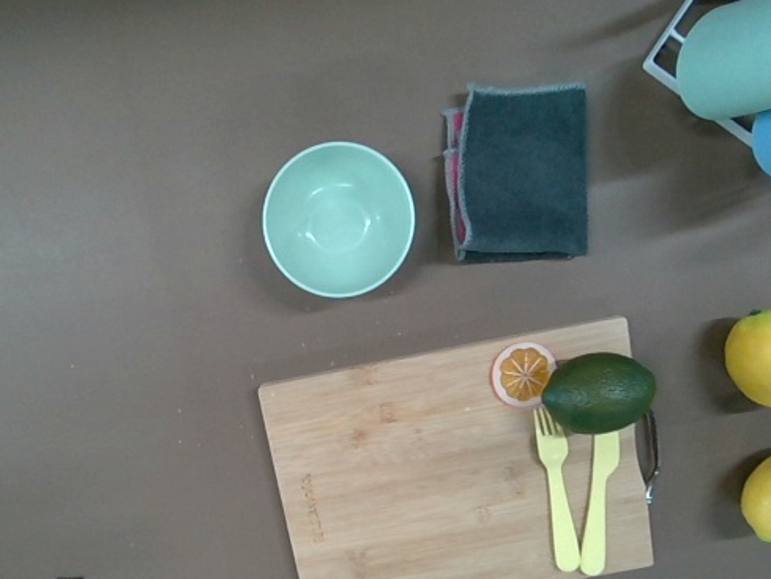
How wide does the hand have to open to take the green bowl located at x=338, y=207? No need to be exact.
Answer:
0.12 m
